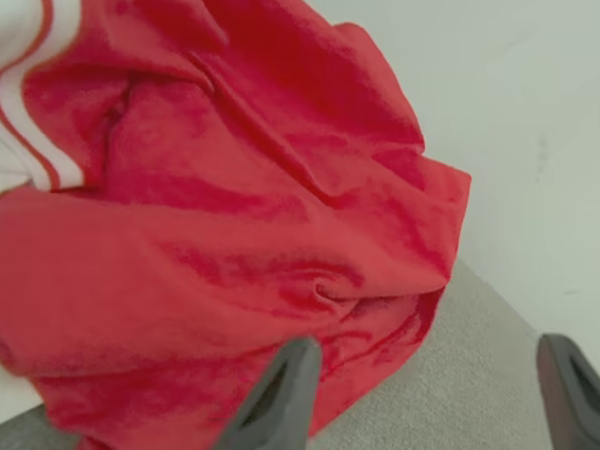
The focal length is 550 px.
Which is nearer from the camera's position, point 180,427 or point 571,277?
point 180,427

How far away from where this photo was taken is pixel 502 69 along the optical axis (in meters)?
0.503

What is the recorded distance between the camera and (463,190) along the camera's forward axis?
0.930 ft

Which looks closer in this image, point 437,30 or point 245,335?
point 245,335

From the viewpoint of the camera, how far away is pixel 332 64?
25.3 cm

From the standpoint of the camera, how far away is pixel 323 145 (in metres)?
0.268

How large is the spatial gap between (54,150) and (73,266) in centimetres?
5.0

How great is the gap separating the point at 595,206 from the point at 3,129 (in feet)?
1.757

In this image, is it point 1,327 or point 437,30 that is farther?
point 437,30

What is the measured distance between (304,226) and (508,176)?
0.416m

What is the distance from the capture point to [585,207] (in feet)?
1.783

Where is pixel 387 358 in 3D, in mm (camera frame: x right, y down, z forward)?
(36, 57, 229)

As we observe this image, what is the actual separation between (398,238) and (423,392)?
7.5cm

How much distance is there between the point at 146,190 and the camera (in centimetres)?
19.8

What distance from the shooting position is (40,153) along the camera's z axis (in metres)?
0.183

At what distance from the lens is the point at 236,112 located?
240mm

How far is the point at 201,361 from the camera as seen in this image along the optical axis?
17.7cm

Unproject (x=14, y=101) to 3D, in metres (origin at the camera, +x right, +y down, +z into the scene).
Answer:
(-0.081, -0.035, 0.179)

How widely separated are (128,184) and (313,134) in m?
0.100

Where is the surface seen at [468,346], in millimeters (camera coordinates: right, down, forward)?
(97, 71, 306)

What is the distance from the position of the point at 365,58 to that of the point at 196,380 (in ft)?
0.531

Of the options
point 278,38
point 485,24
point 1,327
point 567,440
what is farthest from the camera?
point 485,24

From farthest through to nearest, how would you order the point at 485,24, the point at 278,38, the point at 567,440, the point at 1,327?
the point at 485,24
the point at 278,38
the point at 1,327
the point at 567,440
